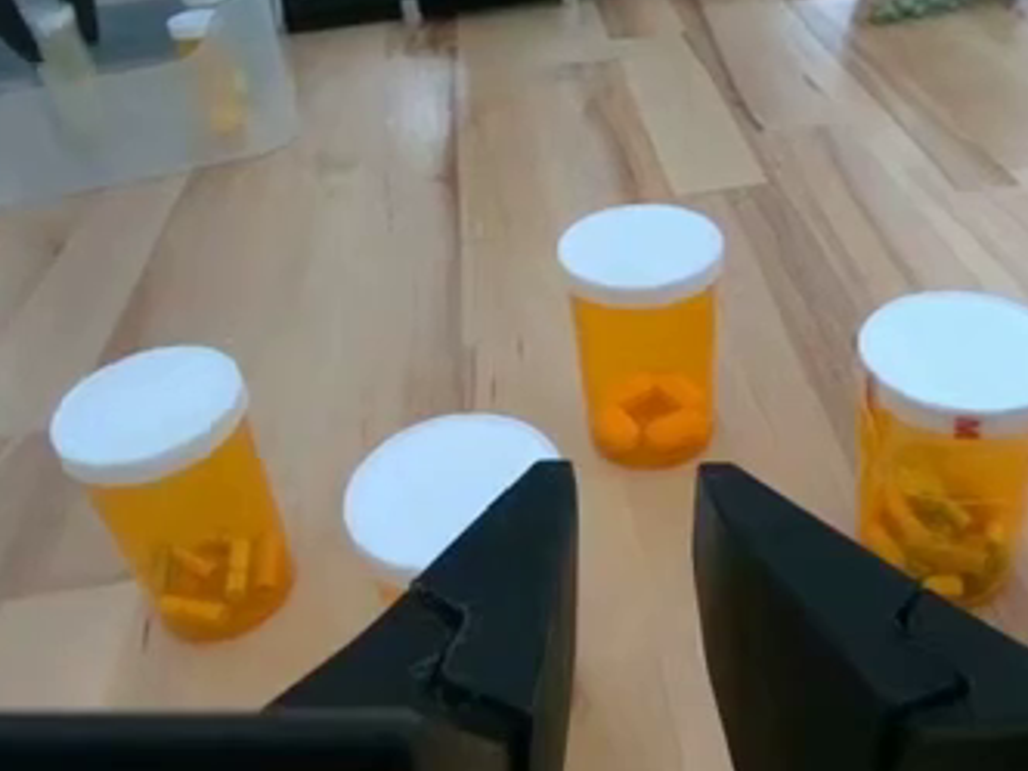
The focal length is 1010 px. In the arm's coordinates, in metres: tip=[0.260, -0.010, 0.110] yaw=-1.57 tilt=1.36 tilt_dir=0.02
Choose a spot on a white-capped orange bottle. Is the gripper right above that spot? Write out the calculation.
White-capped orange bottle: at (636, 249)
Where the gripper would land: below the picture
Error right in the picture ≈ 0.007 m
Error up in the picture ≈ 0.159 m
Picture right, in the arm's axes = (cos(yaw), sin(yaw)) = (cos(-1.57), sin(-1.57)) = (0.001, -1.000)
Picture up, in the arm's axes = (-sin(yaw), cos(yaw)) = (1.000, 0.001)
Move = error right · picture right + error up · picture up = 0.007 · (0.001, -1.000) + 0.159 · (1.000, 0.001) = (0.159, -0.007) m
Goal = tip + move = (0.260, -0.010) + (0.159, -0.007) = (0.419, -0.017) m
Length of the move = √(0.159² + (-0.007)²) = 0.159 m
Lined up (within 0.02 m)? 0.159 ≥ 0.02, so no
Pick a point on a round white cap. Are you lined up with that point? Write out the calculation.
Round white cap: at (444, 466)
Where the gripper would land: below the picture
Error right in the picture ≈ -0.038 m
Error up in the picture ≈ 0.076 m
Picture right, in the arm's axes = (cos(yaw), sin(yaw)) = (cos(-1.57), sin(-1.57)) = (0.001, -1.000)
Picture up, in the arm's axes = (-sin(yaw), cos(yaw)) = (1.000, 0.001)
Move = error right · picture right + error up · picture up = -0.038 · (0.001, -1.000) + 0.076 · (1.000, 0.001) = (0.076, 0.038) m
Goal = tip + move = (0.260, -0.010) + (0.076, 0.038) = (0.336, 0.028) m
Length of the move = √(0.076² + 0.038²) = 0.085 m
Lined up (within 0.02 m)? 0.085 ≥ 0.02, so no
